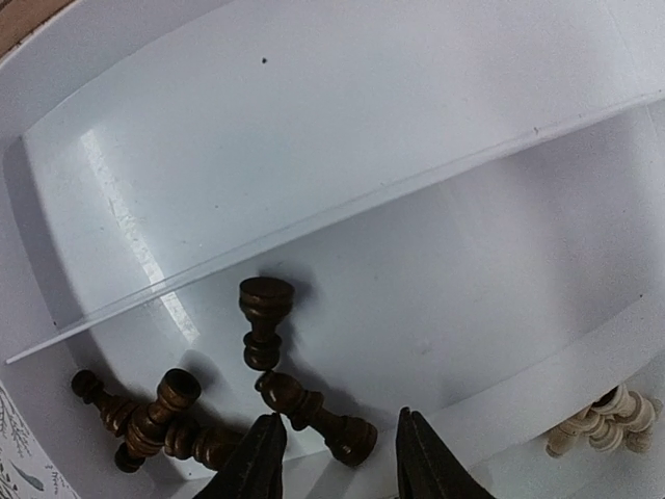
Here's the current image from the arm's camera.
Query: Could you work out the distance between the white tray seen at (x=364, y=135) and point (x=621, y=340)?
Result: 11.7cm
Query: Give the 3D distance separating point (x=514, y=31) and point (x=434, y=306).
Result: 9.8cm
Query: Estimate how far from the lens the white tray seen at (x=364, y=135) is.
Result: 10.0cm
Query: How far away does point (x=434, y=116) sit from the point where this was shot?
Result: 10.0cm
